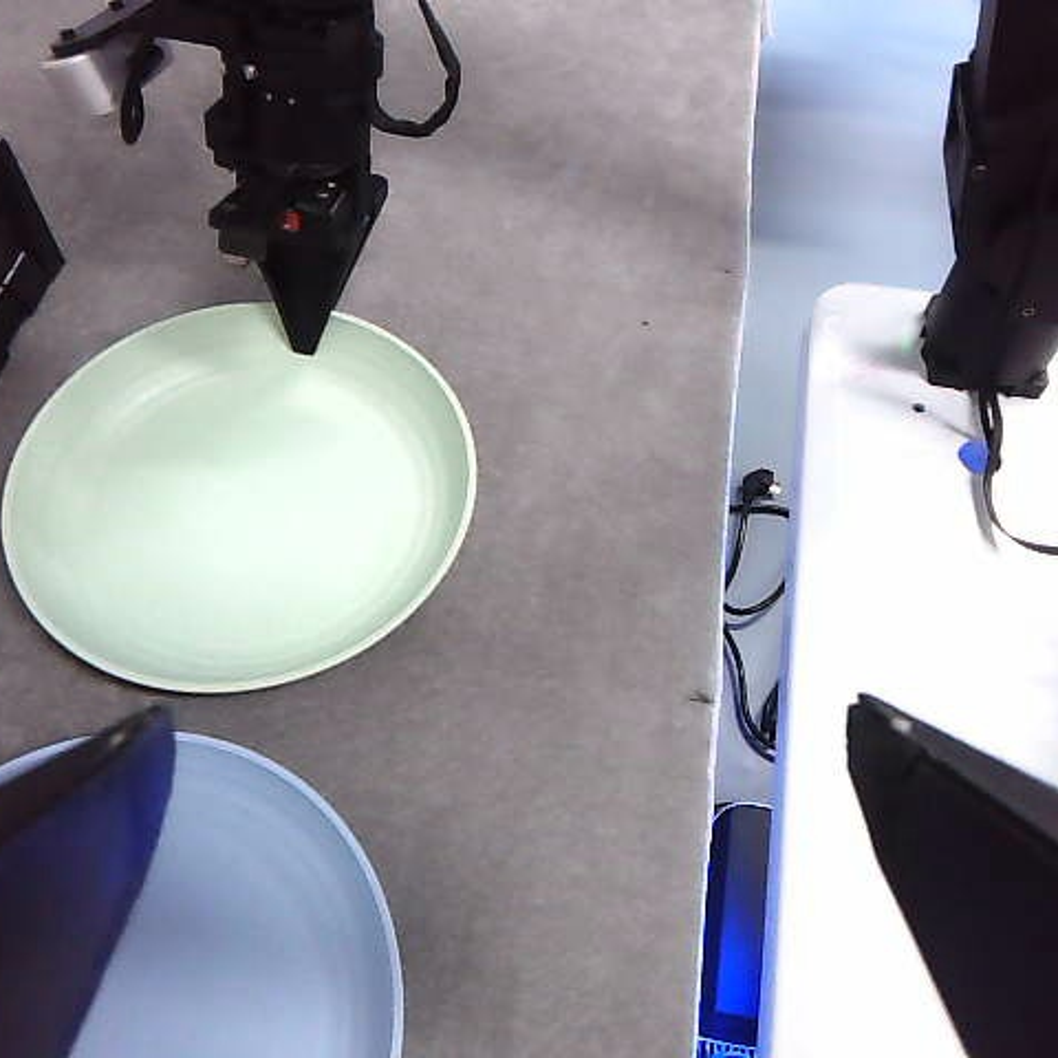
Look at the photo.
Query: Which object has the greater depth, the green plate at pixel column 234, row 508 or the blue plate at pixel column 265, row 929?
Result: The green plate
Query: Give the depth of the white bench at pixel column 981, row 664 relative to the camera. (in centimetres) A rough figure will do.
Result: Roughly 42 cm
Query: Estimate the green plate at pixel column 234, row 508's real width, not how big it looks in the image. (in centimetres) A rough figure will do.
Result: Roughly 20 cm
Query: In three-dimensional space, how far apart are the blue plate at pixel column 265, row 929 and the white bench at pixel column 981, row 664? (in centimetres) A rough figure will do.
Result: Roughly 30 cm
